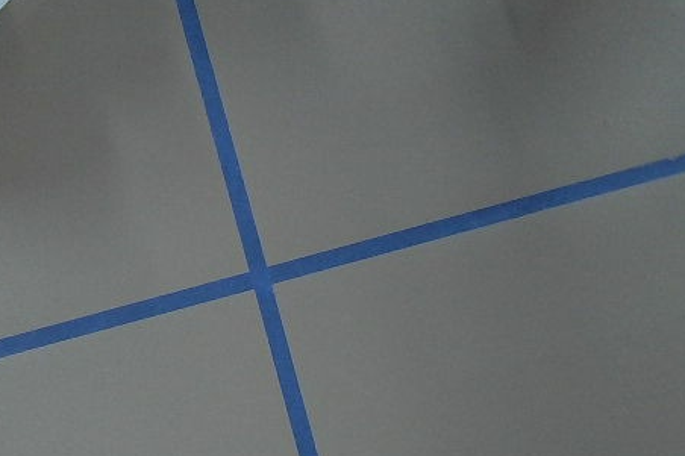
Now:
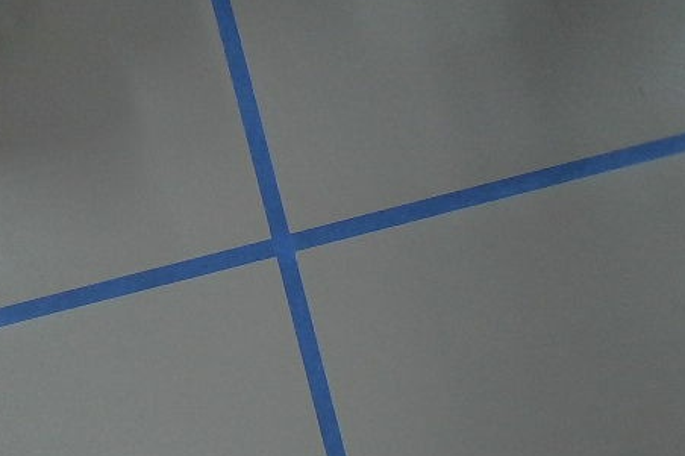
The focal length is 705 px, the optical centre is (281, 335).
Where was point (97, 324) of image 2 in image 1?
[80, 358]
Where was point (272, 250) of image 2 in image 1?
[249, 283]
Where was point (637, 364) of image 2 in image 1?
[606, 388]
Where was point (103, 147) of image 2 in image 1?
[83, 185]
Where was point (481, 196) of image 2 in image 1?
[451, 227]
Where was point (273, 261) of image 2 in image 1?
[251, 293]
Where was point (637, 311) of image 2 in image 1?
[605, 337]
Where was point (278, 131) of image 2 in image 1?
[253, 167]
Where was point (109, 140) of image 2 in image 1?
[89, 178]
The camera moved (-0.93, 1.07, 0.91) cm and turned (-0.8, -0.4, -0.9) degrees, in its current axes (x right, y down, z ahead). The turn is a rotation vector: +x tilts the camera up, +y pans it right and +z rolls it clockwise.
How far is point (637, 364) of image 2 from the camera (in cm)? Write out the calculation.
Match in image 1: (606, 388)
Lens distortion: small
With the camera's turn undone = (606, 388) rotated by (0.8, 0.4, 0.9) degrees = (611, 383)
Shift in x = 611 - 637 = -26 px
Pixels from centre = 611 - 281 = 330 px
Depth = (focal length * move right - pixels from centre * move ahead) / shift = (705 * (-0.93) - 330 * 0.91) / (-26) = (-655.65 - 300.3) / (-26) = -955.95 / (-26) = 36.8 cm
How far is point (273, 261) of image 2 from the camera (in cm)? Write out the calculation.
Match in image 1: (251, 293)
Lens distortion: small
With the camera's turn undone = (251, 293) rotated by (0.8, 0.4, 0.9) degrees = (257, 283)
Shift in y = 283 - 261 = 22 px
Pixels from centre = 283 - 335 = -52 px
Depth = (focal length * move down - pixels from centre * move ahead) / shift = (705 * 1.07 - (-52) * 0.91) / 22 = (754.35 - (-47.32)) / 22 = 801.67 / 22 = 36.4 cm
